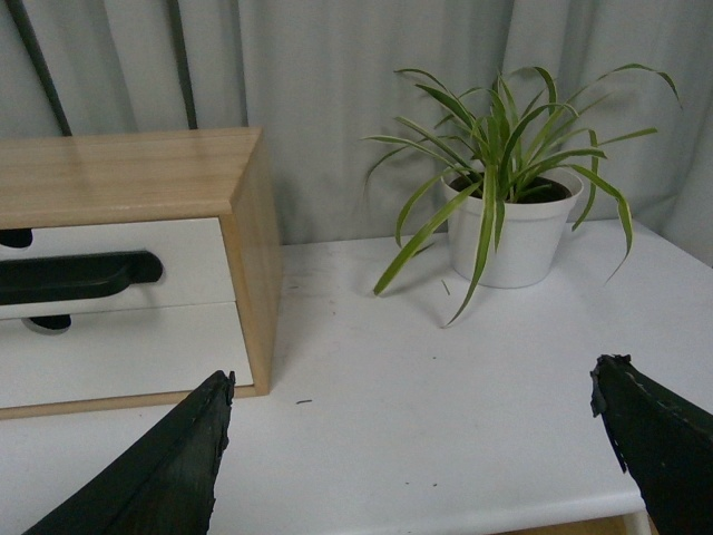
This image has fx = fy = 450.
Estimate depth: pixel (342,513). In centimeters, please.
34.6 cm
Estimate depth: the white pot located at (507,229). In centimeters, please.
55.8 cm
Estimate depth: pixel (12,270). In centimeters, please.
34.3 cm
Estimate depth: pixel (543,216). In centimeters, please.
55.0 cm
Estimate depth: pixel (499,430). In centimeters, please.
41.1 cm
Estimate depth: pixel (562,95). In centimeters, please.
64.6 cm
